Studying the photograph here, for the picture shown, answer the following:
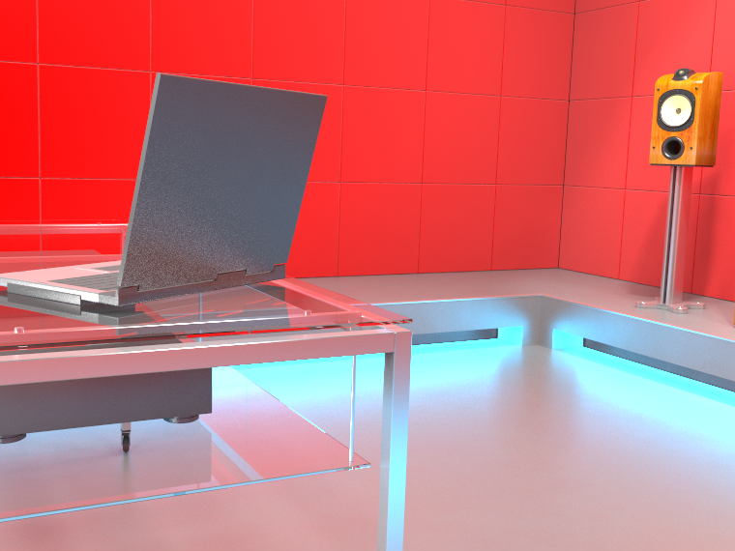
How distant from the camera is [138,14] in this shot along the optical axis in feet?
12.7

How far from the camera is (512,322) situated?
163 inches

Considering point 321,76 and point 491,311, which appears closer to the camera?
point 491,311

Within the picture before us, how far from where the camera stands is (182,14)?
398 centimetres

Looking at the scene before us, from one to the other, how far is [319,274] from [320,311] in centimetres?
342

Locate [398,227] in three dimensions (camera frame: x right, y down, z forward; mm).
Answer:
(170, -262, 4693)

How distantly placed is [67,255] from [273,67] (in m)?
2.84

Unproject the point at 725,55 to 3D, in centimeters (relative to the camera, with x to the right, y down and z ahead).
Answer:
(171, -105, 417)

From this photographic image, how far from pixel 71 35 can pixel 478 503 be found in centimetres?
276

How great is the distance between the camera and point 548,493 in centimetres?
234

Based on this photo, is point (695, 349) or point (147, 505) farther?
point (695, 349)

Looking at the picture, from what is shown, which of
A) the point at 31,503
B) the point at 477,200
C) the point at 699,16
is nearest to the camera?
the point at 31,503

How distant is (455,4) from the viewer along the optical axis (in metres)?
4.67

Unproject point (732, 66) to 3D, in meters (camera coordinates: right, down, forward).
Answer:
(1.73, -0.99, 4.13)

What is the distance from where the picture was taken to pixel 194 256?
1130 mm

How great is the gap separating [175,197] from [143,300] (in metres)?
0.14

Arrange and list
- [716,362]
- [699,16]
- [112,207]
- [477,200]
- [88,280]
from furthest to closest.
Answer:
[477,200], [699,16], [112,207], [716,362], [88,280]

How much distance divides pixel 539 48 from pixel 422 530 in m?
3.58

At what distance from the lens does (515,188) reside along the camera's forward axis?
503 cm

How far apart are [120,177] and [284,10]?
116 cm

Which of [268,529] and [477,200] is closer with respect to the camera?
[268,529]

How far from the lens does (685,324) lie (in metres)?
3.54

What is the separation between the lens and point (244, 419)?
1.32 metres
